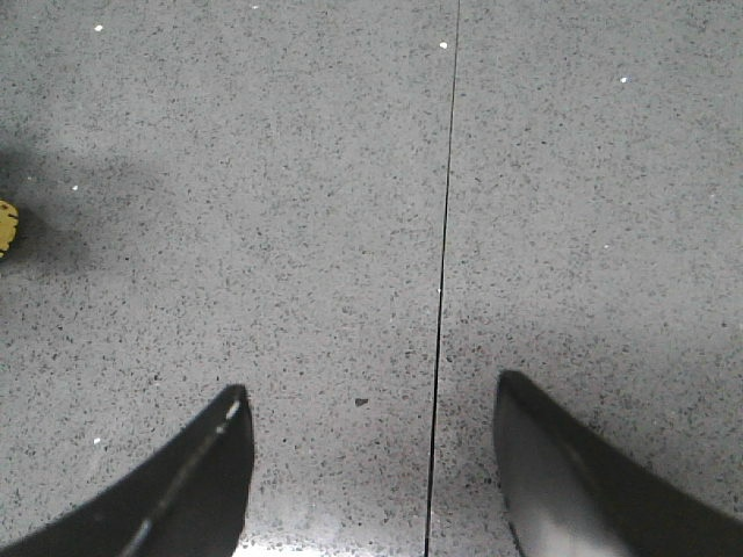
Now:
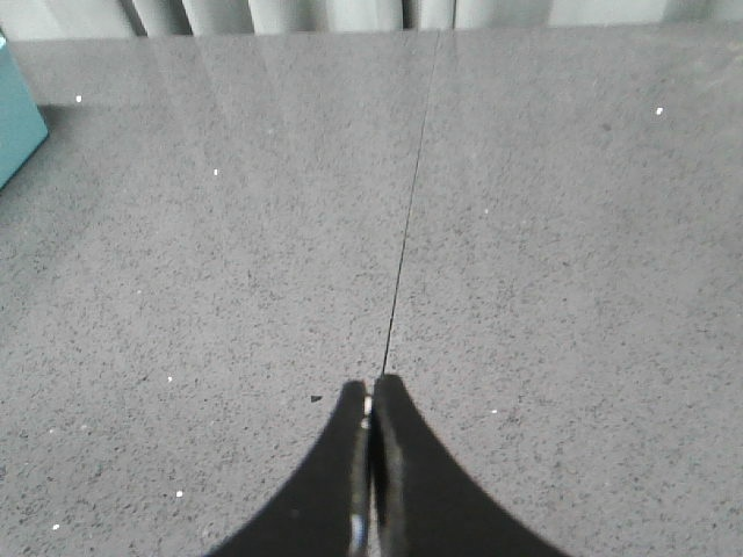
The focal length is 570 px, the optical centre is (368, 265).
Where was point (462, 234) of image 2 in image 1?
[521, 169]
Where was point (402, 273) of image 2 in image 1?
[448, 227]
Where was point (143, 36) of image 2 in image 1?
out of view
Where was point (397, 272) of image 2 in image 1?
[442, 226]
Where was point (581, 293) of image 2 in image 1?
[672, 253]
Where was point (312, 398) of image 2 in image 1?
[357, 401]
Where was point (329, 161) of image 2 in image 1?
[340, 55]
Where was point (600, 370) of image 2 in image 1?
[696, 361]
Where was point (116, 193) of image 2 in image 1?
[70, 109]
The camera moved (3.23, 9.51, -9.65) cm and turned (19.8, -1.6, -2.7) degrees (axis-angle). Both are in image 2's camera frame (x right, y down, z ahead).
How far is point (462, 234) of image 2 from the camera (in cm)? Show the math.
Same point in image 1: (521, 169)
Lens distortion: small
Without the rotation = (521, 169) rotated by (-19.8, 1.6, 2.7) degrees = (539, 376)
Parallax in y = 376 - 234 = 142 px
Pixels from centre = 376 - 265 = 111 px
Depth = (focal length * move down - pixels from centre * move ahead) / parallax = (570 * 9.51 - 111 * (-9.65)) / 142 = (5420.7 - (-1071.15)) / 142 = 6491.85 / 142 = 45.7 cm
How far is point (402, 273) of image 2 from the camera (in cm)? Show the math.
Same point in image 1: (448, 227)
Lens distortion: small
Without the rotation = (448, 227) rotated by (-19.8, 1.6, 2.7) degrees = (465, 433)
Parallax in y = 433 - 273 = 160 px
Pixels from centre = 433 - 265 = 168 px
Depth = (focal length * move down - pixels from centre * move ahead) / parallax = (570 * 9.51 - 168 * (-9.65)) / 160 = (5420.7 - (-1621.2)) / 160 = 7041.9 / 160 = 44.0 cm
